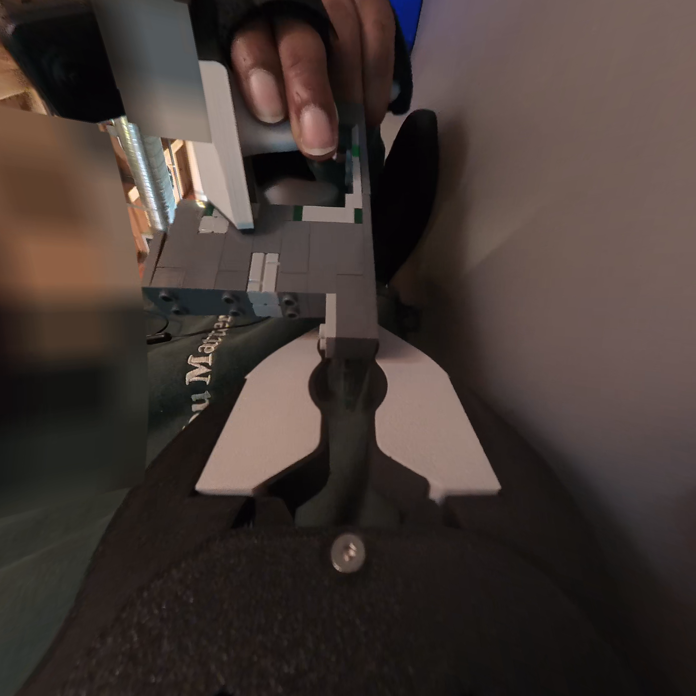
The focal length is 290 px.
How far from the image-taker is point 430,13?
0.283 m

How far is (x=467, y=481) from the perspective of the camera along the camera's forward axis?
0.212 ft

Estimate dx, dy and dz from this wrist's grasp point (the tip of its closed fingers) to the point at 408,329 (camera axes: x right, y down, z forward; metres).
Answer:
(0.047, -0.006, 0.086)

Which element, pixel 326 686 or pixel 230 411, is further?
pixel 230 411

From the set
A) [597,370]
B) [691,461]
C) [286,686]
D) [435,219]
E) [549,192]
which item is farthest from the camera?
[435,219]

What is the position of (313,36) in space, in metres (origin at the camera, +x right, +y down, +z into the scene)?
(-0.013, -0.114, 0.107)

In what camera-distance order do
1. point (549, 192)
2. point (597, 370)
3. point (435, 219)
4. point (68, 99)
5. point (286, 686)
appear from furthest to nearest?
point (435, 219), point (68, 99), point (549, 192), point (597, 370), point (286, 686)

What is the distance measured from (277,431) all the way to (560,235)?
12.0 centimetres

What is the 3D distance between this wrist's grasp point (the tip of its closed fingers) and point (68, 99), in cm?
18.8

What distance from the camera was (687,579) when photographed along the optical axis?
0.213 ft

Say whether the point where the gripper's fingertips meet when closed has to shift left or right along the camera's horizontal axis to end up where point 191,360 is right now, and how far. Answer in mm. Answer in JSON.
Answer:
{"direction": "left", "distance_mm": 107}

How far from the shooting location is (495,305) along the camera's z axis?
13.9 cm

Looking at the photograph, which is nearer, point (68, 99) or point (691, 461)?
point (691, 461)

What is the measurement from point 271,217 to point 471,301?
111 mm

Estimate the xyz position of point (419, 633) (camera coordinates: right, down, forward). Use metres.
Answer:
(0.010, 0.040, 0.041)

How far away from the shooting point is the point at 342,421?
0.187 metres

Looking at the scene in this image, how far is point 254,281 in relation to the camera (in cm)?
9.6

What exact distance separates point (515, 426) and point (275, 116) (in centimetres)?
15.2

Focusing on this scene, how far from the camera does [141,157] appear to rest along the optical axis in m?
3.199

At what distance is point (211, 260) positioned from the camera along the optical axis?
0.321 ft

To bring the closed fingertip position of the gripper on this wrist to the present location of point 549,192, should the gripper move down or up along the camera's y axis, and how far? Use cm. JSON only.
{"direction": "up", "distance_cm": 5.3}

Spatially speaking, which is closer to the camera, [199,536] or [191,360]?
[199,536]

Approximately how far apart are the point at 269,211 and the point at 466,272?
0.114 m

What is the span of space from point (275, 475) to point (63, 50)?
0.219m

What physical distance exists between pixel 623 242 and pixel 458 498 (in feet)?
0.292

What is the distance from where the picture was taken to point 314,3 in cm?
10.4

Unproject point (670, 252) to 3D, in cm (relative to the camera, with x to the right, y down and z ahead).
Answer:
(8.3, -2.5, 7.5)
